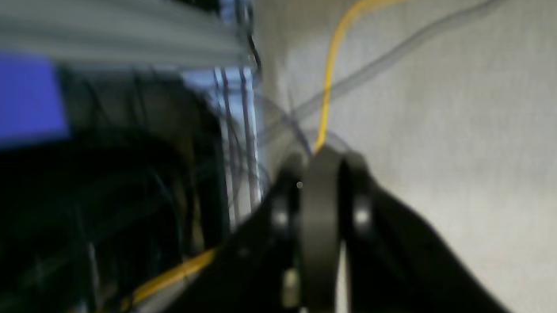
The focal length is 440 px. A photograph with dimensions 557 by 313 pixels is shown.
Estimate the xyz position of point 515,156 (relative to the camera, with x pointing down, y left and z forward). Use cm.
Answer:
(-0.1, -43.4, 75.2)

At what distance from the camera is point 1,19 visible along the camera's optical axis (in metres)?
0.269

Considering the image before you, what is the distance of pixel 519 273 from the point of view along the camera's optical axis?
780 mm

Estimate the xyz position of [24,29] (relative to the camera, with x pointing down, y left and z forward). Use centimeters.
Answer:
(-7.2, 14.6, 28.5)

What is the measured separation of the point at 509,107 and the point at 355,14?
317 mm

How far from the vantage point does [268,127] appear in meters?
0.836

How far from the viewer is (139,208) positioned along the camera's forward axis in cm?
73.8

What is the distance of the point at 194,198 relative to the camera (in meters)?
0.836

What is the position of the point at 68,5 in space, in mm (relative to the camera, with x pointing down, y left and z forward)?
(-98, 137, 323)

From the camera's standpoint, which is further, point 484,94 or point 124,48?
point 484,94

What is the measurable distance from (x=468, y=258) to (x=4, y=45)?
0.786 metres

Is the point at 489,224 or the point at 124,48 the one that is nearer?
the point at 124,48

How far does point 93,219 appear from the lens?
2.100 ft

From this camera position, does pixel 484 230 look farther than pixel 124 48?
Yes

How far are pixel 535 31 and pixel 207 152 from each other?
60.7 cm

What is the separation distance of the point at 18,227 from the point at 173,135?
0.332m

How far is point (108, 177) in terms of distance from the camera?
686mm

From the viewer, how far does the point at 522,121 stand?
740 mm

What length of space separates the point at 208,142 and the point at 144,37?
0.408 meters

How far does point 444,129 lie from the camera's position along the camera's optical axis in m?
0.769

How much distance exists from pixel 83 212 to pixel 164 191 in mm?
191
